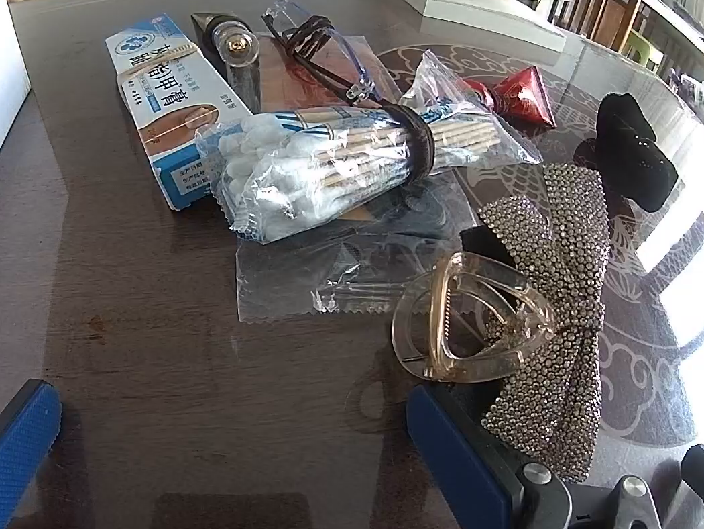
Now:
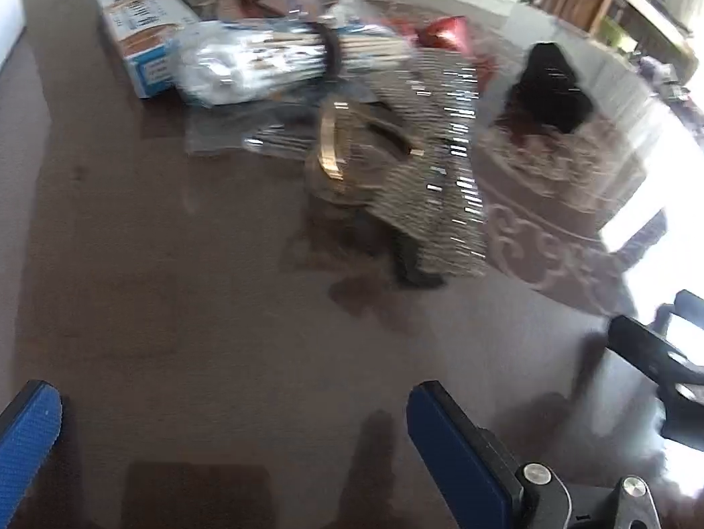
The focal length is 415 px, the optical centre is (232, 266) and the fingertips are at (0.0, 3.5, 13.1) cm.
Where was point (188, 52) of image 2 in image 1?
[233, 159]
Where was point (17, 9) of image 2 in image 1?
[21, 69]
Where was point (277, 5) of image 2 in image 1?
[333, 67]
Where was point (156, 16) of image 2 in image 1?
[185, 91]
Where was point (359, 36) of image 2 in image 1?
[448, 123]
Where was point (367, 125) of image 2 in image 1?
[481, 286]
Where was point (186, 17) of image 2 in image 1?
[224, 93]
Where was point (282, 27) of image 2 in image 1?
[358, 122]
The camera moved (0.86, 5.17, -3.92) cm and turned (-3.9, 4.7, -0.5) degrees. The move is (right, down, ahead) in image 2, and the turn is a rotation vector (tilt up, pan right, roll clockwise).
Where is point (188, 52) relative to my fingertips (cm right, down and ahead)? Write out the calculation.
Match in image 1: (233, 159)
Lens distortion: too large to triangulate
Depth ≈ 15.8 cm
Right of the camera ≈ -1.8 cm
Down from the camera ≈ -9.1 cm
Offset = (right, down, depth) - fingertips = (-1.8, -9.1, 15.8) - (0.0, 3.5, 13.1) = (-1.8, -12.6, 2.7) cm
If I closed now, would that point be between the fingertips? no
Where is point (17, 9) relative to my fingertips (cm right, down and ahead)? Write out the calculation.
Match in image 1: (21, 69)
Lens distortion: too large to triangulate
Depth ≈ 21.3 cm
Right of the camera ≈ -14.5 cm
Down from the camera ≈ -17.4 cm
Offset = (right, down, depth) - fingertips = (-14.5, -17.4, 21.3) - (0.0, 3.5, 13.1) = (-14.5, -20.9, 8.2) cm
If I closed now, would that point be between the fingertips? no
